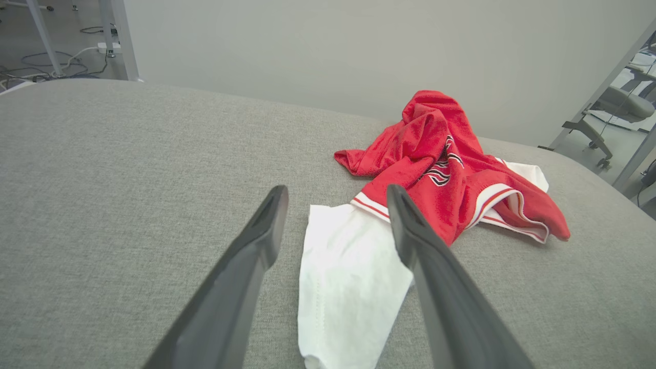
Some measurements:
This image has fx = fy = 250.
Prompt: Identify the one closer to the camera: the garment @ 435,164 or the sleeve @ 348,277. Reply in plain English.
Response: Comparing the garment @ 435,164 with the sleeve @ 348,277, the nearer to the camera is the sleeve.

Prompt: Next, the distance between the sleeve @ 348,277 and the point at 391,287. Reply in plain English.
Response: The 3D distance between the sleeve @ 348,277 and the point at 391,287 comes to 0.03 metres.

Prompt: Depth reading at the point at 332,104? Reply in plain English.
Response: Judging by eye, the point at 332,104 is 0.66 metres from the camera.

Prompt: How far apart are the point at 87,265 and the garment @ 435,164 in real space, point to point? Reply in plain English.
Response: The distance separating the point at 87,265 and the garment @ 435,164 is roughly 0.32 metres.

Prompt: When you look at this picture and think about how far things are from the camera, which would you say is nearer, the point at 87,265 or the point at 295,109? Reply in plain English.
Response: Measured from the camera, the closer of the point at 87,265 and the point at 295,109 is the point at 87,265.

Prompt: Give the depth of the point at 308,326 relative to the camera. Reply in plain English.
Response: In camera coordinates, the point at 308,326 has a depth of 0.16 metres.

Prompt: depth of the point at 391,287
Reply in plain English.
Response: Measured from the camera, the point at 391,287 is 0.17 metres away.

